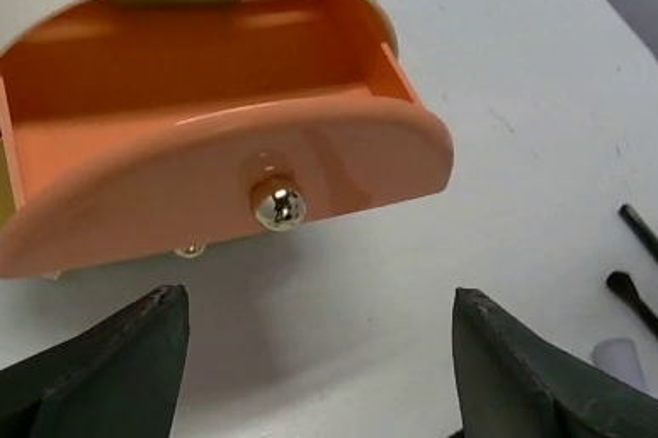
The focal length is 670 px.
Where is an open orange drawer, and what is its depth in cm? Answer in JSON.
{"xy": [220, 138], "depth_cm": 23.7}
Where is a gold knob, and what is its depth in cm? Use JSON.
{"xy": [281, 204], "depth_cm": 27.0}
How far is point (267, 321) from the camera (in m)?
0.474
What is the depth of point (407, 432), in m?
0.463
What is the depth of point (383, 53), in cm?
34.7
